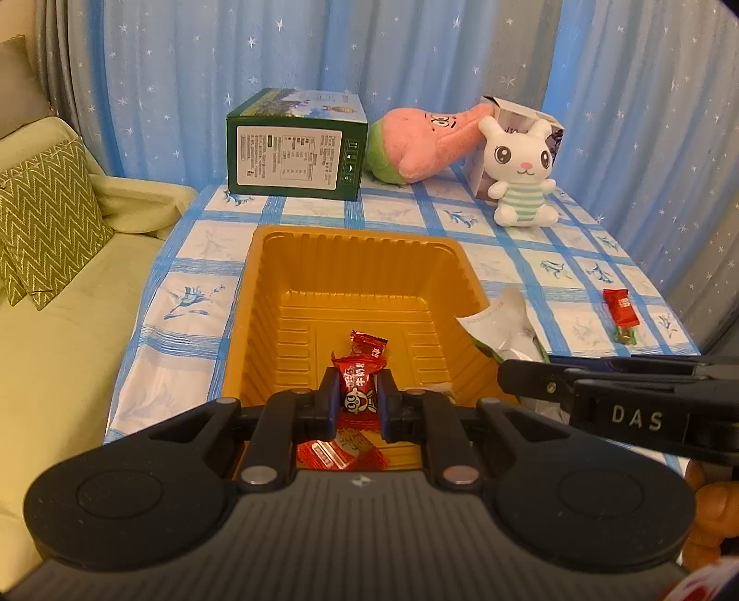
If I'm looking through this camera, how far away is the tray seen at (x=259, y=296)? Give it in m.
0.280 m
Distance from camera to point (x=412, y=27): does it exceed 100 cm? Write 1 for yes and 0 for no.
0
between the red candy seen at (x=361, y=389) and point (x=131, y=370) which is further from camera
point (x=131, y=370)
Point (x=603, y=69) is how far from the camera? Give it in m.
0.547 m
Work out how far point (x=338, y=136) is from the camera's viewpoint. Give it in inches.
17.9 in
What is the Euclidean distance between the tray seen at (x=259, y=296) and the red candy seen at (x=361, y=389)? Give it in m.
0.165 m
